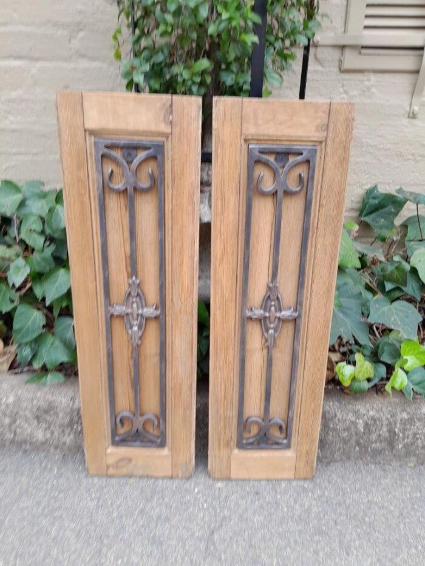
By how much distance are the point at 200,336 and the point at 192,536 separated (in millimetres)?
644

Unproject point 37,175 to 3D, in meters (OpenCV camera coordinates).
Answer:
(-0.79, -0.49, 1.85)

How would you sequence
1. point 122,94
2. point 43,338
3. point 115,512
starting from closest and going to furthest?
point 122,94 < point 115,512 < point 43,338

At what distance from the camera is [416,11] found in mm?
1651

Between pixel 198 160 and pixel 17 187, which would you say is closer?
pixel 198 160

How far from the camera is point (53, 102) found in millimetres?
1764

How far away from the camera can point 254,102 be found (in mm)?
1037

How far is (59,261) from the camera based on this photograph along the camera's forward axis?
1572 millimetres

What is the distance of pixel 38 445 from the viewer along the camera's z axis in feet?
4.80

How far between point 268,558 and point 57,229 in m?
1.23

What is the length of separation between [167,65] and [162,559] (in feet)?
4.85

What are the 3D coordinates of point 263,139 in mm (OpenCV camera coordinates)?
(134, -378, 1074)

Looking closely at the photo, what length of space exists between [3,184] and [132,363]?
88 cm

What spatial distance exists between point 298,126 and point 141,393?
916mm

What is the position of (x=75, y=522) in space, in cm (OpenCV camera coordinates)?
(-41, 71, 120)

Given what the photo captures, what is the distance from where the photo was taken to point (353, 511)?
127 centimetres

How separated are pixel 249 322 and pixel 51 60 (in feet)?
4.59

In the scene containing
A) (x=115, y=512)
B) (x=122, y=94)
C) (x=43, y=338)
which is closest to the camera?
(x=122, y=94)

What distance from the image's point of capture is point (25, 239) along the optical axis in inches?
58.6

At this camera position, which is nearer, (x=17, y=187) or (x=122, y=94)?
(x=122, y=94)

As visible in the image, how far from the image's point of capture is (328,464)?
4.73 feet

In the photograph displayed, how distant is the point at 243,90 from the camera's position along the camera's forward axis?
129 centimetres

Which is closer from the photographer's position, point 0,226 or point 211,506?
point 211,506
